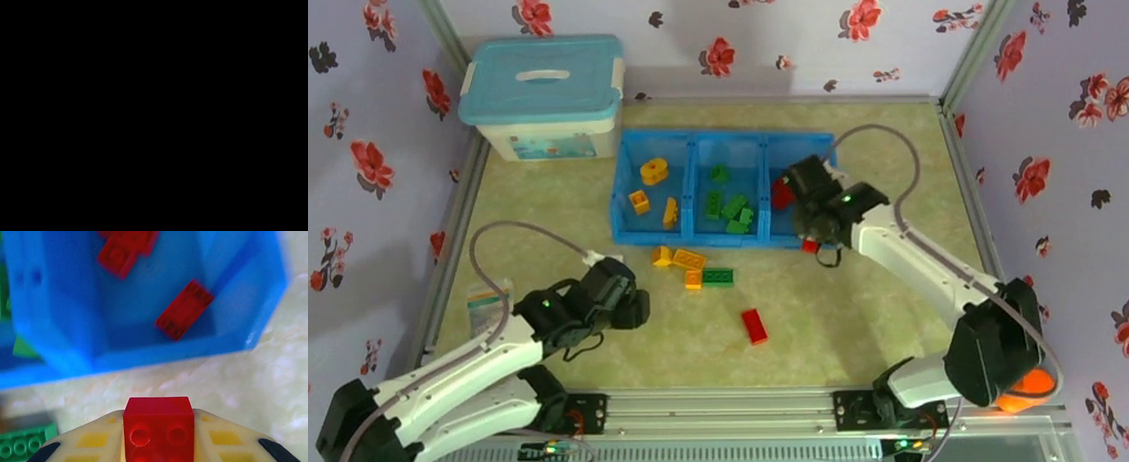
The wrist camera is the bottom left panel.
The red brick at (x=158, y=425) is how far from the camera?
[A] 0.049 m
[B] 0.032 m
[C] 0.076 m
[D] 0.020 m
[C]

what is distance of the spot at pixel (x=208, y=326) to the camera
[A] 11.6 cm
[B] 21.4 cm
[B]

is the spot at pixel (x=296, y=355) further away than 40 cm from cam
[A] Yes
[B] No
[B]

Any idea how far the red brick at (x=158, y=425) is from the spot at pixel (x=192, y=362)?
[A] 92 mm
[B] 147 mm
[B]

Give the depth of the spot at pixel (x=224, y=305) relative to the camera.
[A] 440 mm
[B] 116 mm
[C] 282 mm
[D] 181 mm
[D]

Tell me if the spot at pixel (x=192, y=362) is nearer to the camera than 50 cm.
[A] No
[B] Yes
[B]

